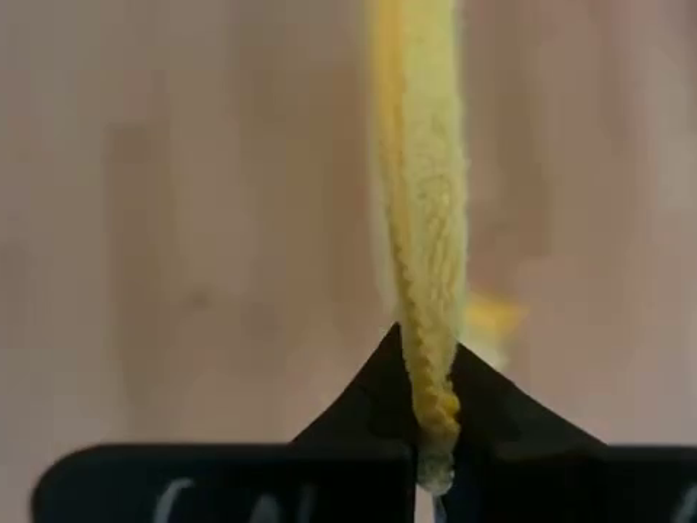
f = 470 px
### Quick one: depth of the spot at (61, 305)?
approx. 0.308 m

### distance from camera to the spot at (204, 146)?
approx. 0.328 m

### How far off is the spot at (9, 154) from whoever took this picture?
approx. 0.311 m

